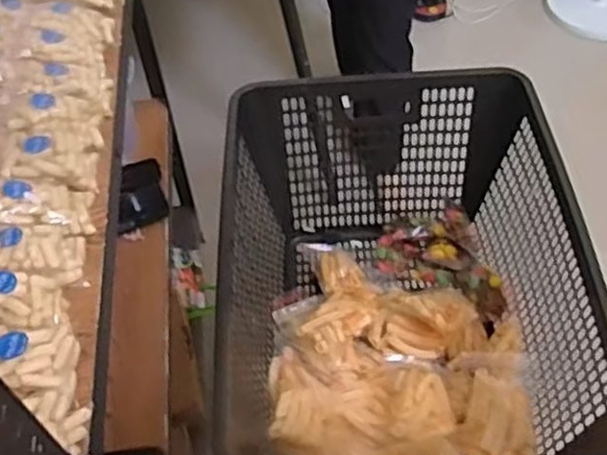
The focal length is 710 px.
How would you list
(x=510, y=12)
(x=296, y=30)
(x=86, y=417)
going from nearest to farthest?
(x=86, y=417) → (x=296, y=30) → (x=510, y=12)

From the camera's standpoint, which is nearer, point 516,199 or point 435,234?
point 516,199

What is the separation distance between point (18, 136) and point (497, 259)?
68.0cm

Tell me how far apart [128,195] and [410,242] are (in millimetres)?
555

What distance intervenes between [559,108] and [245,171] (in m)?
1.563

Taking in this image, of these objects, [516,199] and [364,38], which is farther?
[364,38]

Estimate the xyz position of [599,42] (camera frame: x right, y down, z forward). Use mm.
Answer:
(877, -549, 2088)

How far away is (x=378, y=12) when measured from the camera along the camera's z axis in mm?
1563

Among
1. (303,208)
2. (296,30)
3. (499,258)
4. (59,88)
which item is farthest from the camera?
(296,30)

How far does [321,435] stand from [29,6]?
0.675m

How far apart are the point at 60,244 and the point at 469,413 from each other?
0.549m

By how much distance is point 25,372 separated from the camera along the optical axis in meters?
0.631

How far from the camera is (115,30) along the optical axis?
3.166 feet

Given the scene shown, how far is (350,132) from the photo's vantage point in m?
1.051

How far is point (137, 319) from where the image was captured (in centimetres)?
108.0

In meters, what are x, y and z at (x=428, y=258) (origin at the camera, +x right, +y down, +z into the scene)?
(0.191, 0.047, 1.091)

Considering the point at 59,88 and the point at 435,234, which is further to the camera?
the point at 435,234

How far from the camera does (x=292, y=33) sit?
4.700 feet

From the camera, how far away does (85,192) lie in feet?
2.586

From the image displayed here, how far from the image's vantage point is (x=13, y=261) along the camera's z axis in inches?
27.19

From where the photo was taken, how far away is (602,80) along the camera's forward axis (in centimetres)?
216.3

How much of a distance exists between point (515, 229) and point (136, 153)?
64.8cm

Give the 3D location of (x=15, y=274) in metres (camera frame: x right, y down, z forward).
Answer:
(-0.281, 0.045, 0.688)
